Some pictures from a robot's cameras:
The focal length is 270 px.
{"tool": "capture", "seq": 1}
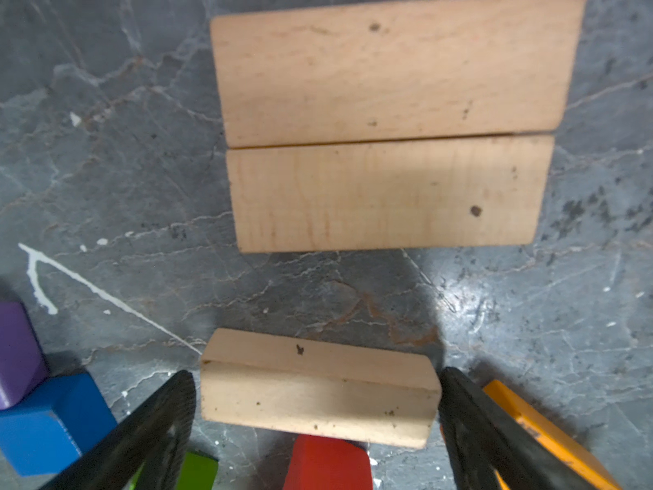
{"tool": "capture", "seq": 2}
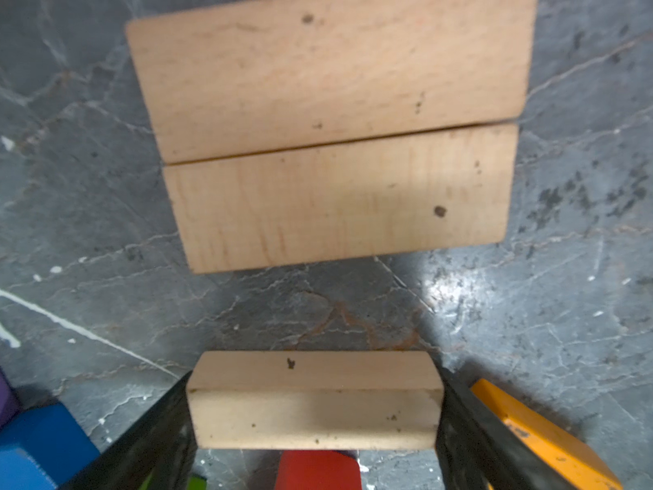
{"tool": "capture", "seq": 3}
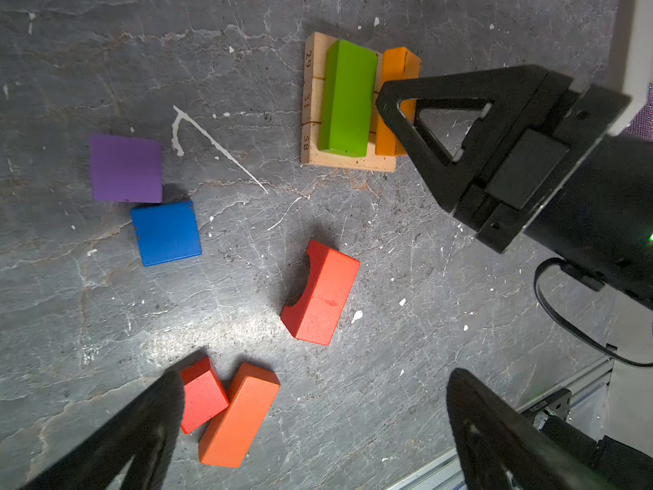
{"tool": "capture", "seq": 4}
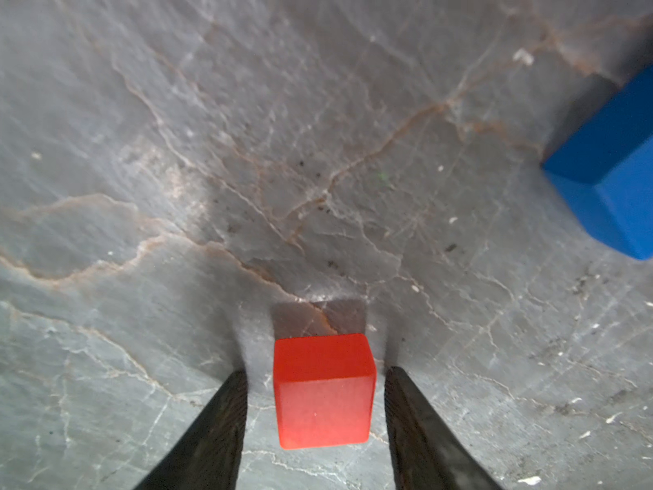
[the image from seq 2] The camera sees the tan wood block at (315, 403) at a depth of 82 millimetres.
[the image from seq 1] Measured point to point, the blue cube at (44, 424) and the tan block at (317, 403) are 94 millimetres apart.
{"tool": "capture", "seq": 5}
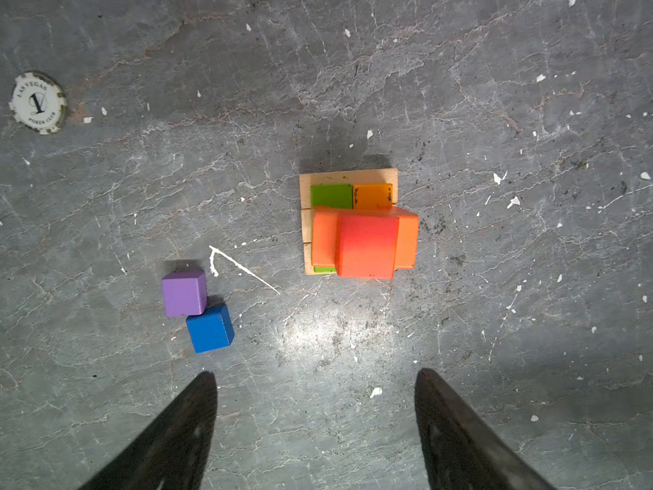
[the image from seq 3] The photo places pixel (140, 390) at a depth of 169 millimetres.
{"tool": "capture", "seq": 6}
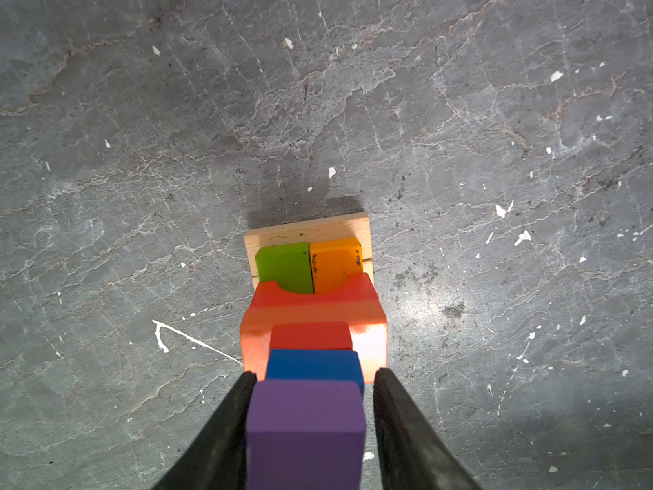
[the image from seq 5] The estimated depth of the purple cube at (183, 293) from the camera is 217 millimetres.
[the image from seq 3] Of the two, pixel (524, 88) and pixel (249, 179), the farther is pixel (249, 179).
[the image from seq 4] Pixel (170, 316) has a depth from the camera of 81 millimetres.
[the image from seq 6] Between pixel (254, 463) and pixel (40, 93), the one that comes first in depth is pixel (254, 463).
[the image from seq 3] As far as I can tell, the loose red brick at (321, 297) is 186 millimetres from the camera.
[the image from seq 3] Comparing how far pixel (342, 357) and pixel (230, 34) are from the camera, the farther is pixel (342, 357).
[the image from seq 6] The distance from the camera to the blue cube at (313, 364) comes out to 86 millimetres.
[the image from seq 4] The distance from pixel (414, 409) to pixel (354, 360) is 20 millimetres.
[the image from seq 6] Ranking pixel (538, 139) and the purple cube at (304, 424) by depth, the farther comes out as pixel (538, 139).
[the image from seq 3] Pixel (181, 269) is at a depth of 167 millimetres.
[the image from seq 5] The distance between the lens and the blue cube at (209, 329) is 225 millimetres.
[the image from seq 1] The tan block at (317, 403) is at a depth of 89 millimetres.
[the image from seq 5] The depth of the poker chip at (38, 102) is 190 millimetres.
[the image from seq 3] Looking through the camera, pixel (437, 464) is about 350 millimetres away.
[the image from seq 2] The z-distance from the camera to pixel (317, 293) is 86 millimetres.
